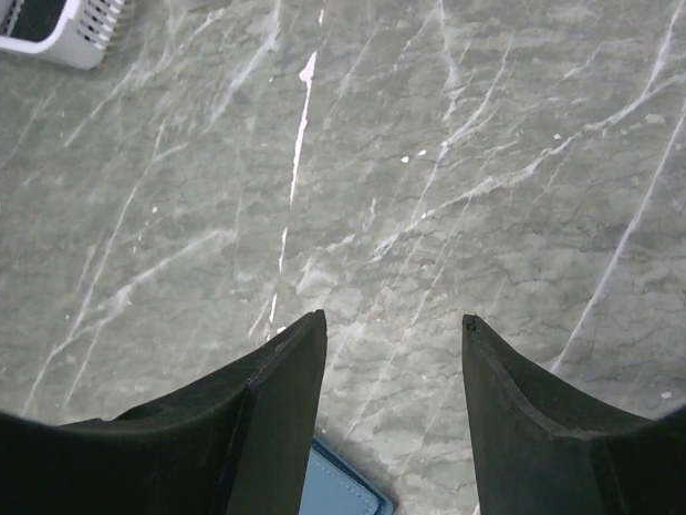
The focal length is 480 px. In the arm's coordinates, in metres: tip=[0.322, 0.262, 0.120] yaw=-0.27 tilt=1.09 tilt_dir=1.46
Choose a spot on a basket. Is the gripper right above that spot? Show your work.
Basket: pixel (63, 32)
Going straight down, the gripper lands at: (460, 338)
Gap right in the image ≈ -0.249 m
Gap up in the image ≈ 0.199 m
Image right, in the arm's axes = (cos(yaw), sin(yaw)) = (cos(-0.27), sin(-0.27)) = (0.964, -0.267)
Image up, in the arm's axes = (-sin(yaw), cos(yaw)) = (0.267, 0.964)
Move = gap right * image right + gap up * image up = -0.249 * (0.964, -0.267) + 0.199 * (0.267, 0.964) = (-0.187, 0.258) m
New position = tip + move = (0.322, 0.262) + (-0.187, 0.258) = (0.135, 0.520) m
Distance to move = sqrt((-0.187)^2 + 0.258^2) = 0.319 m
Lined up (within 0.02 m)? 0.319 >= 0.02, so no
